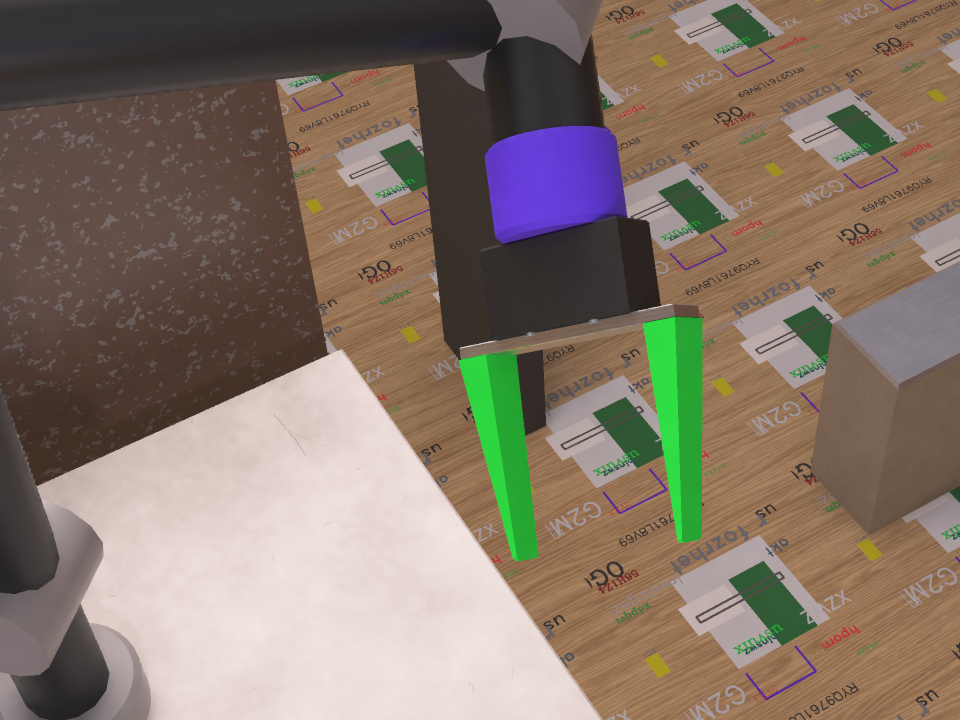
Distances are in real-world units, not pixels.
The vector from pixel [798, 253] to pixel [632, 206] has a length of 26.5cm.
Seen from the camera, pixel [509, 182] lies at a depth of 73.3cm.
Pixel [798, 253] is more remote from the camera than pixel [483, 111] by 59.9cm.
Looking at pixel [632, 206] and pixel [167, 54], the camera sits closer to pixel [167, 54].
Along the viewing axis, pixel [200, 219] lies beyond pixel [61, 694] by 19.0cm.
